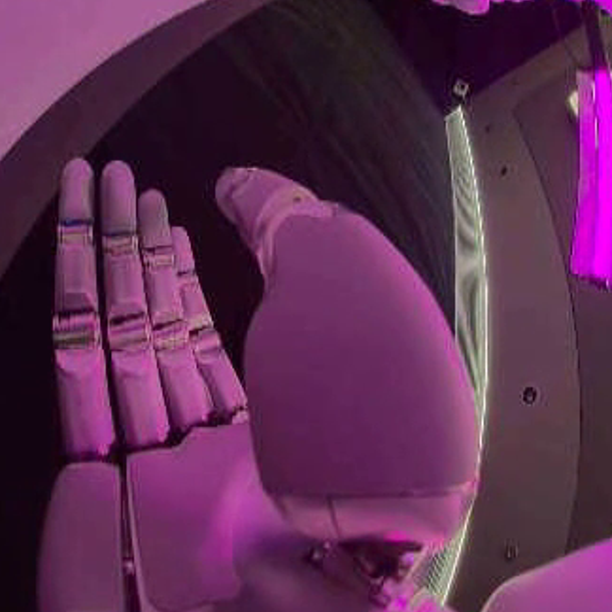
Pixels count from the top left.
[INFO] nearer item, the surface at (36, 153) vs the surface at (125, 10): the surface at (125, 10)
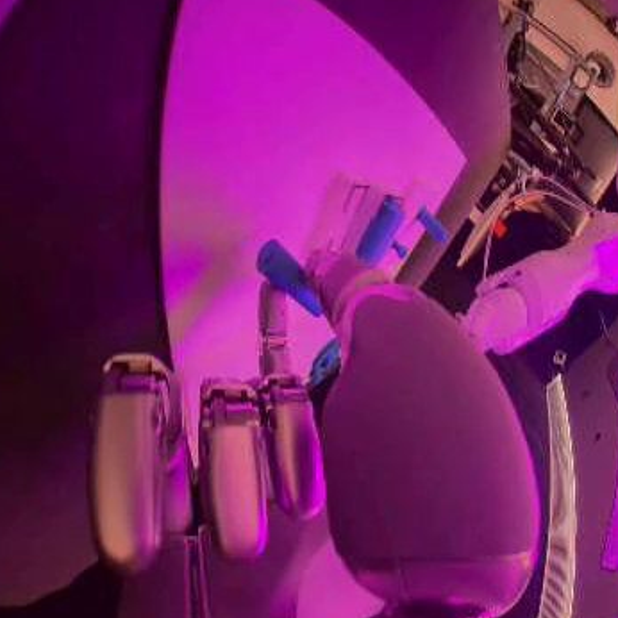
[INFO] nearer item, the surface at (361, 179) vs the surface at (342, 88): the surface at (342, 88)
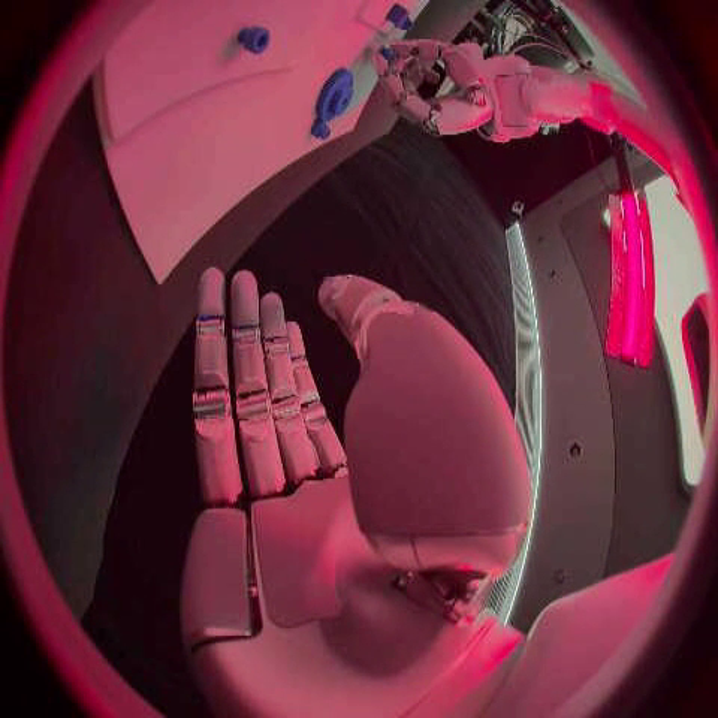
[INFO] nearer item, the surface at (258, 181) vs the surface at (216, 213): the surface at (216, 213)
